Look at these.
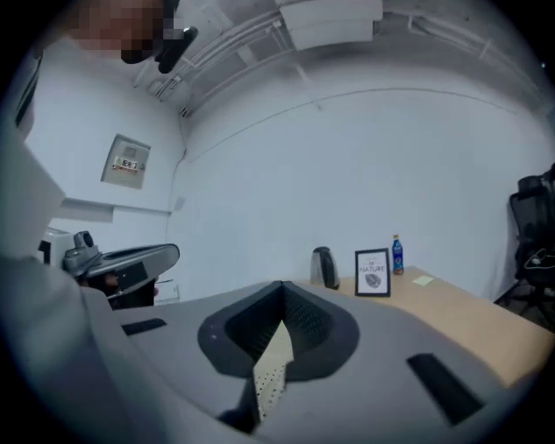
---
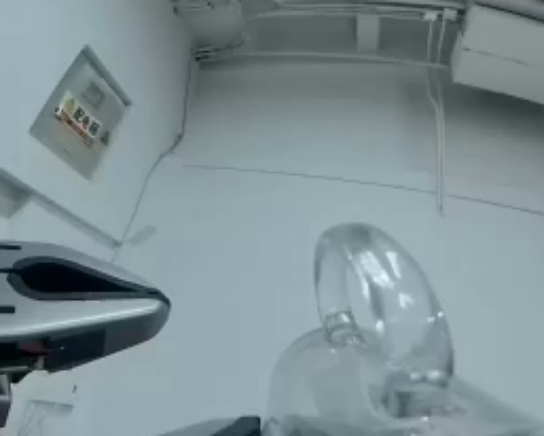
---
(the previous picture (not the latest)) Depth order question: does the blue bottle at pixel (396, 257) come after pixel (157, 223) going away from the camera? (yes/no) No
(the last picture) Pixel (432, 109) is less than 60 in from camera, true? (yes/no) No
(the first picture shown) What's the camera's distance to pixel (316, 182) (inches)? Roughly 32.3 in
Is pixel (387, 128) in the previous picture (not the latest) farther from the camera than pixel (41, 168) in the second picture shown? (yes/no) No
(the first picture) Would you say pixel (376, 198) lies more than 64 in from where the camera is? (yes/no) No
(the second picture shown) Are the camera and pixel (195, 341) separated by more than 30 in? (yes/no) Yes
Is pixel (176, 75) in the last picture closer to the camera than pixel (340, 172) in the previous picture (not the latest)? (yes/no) No
